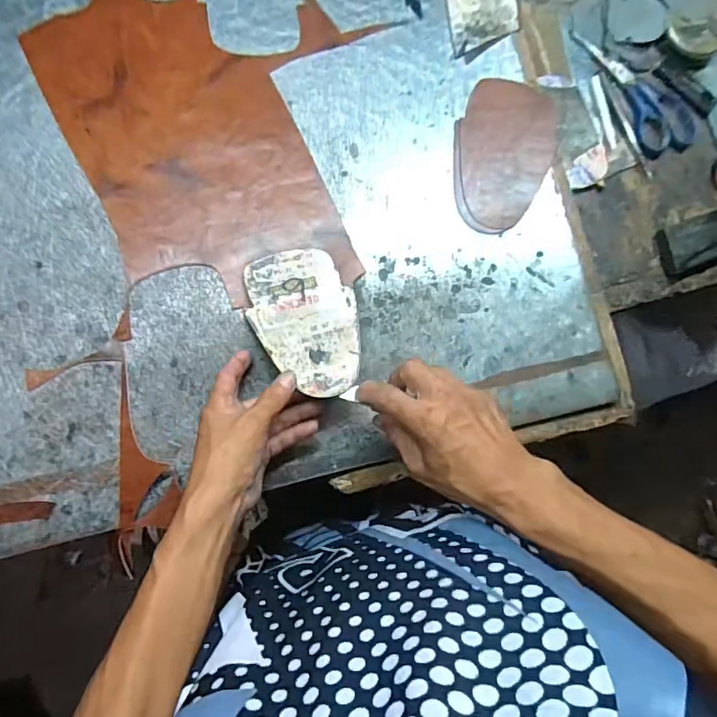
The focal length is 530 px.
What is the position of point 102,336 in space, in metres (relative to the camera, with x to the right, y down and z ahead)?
(-0.234, -0.018, 0.477)

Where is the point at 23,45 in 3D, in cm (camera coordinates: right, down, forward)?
(-30.9, -28.4, 50.8)

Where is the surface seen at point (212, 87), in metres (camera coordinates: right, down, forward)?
(-0.141, -0.255, 0.534)

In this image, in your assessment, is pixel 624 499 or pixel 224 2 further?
pixel 624 499

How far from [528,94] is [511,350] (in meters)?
0.27

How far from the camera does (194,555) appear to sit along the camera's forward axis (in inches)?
14.12

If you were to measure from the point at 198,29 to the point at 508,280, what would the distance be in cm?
38.5

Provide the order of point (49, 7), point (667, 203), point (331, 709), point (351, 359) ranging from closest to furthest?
point (331, 709) < point (351, 359) < point (49, 7) < point (667, 203)

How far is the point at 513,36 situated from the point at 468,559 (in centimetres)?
54.1

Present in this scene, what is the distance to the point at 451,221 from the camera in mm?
554

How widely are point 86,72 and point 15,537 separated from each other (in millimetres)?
426

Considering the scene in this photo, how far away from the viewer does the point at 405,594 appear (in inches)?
12.37

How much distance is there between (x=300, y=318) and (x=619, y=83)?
1.508 feet

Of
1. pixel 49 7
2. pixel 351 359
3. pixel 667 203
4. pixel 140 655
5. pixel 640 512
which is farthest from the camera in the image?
pixel 640 512

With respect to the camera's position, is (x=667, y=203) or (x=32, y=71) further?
(x=667, y=203)

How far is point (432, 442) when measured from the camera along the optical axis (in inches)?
14.97

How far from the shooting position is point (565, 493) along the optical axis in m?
0.37

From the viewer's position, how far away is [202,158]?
0.52 metres

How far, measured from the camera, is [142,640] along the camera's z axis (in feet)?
1.06

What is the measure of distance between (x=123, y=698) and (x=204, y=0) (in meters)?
0.61

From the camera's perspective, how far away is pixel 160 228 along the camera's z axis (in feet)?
1.65

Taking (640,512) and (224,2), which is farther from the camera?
(640,512)

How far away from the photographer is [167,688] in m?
0.32
